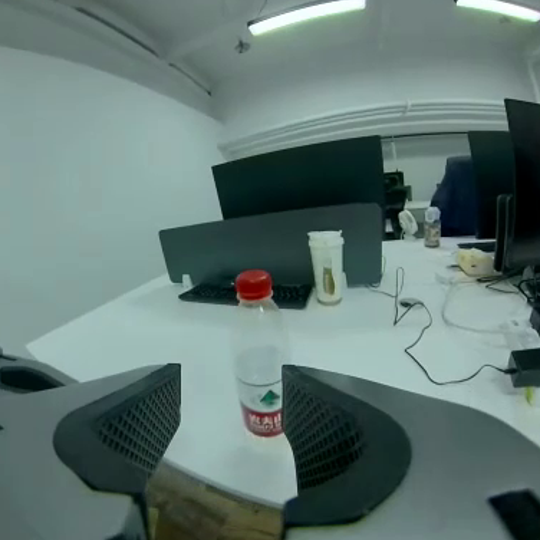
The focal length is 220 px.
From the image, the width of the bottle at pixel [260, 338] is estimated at 4.9 cm.
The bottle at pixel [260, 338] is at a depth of 18.1 cm.
